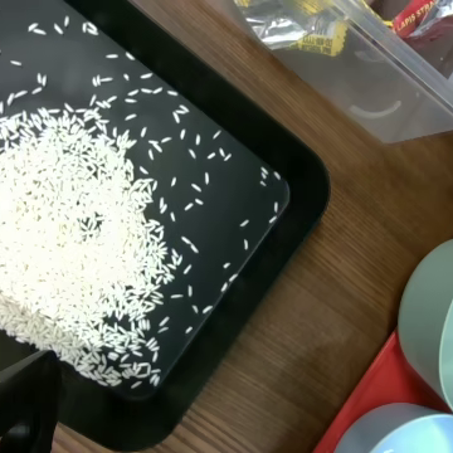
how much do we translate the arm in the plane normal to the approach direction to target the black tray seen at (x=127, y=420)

7.4cm left; 12.1cm down

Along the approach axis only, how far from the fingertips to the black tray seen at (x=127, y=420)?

roughly 8.3cm

